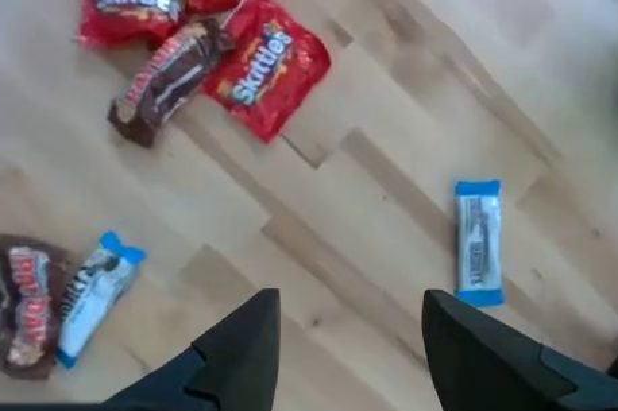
> Would lining up on the brown candy bar at (31, 260) mean heading right?
A: No
B: Yes
A: No
> Tell me the along-axis distance from the gripper's tips to the brown candy bar at (31, 260).
A: 0.035 meters
B: 0.139 meters
C: 0.069 meters
B: 0.139 meters
